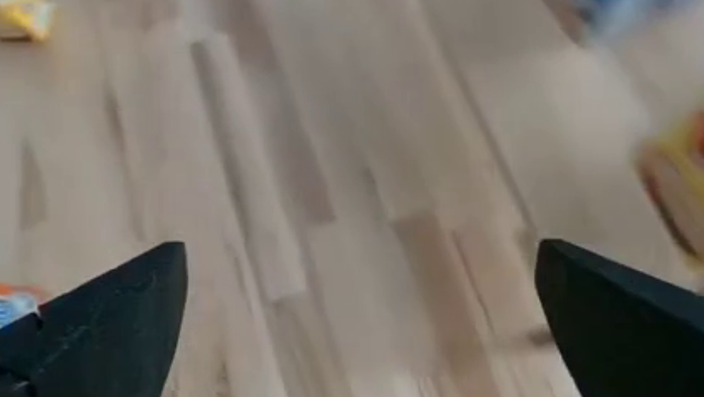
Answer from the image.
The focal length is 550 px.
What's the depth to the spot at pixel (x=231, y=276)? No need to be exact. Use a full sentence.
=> In this image, the depth of the spot at pixel (x=231, y=276) is roughly 49 centimeters.
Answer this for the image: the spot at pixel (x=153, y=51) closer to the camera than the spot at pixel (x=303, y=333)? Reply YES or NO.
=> NO
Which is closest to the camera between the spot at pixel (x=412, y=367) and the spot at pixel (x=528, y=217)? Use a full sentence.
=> Comparing the spot at pixel (x=412, y=367) with the spot at pixel (x=528, y=217), the nearer to the camera is the spot at pixel (x=528, y=217).
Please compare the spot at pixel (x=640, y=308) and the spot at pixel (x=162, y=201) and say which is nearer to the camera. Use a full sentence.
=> Between the spot at pixel (x=640, y=308) and the spot at pixel (x=162, y=201), the one closer to the camera is the spot at pixel (x=640, y=308).
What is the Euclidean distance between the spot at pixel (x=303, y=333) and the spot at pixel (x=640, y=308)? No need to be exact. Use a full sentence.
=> The spot at pixel (x=303, y=333) and the spot at pixel (x=640, y=308) sit about 41 centimeters from each other.
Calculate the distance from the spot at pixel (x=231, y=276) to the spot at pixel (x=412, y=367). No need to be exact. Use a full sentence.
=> The Euclidean distance from the spot at pixel (x=231, y=276) to the spot at pixel (x=412, y=367) measures 17 centimeters.
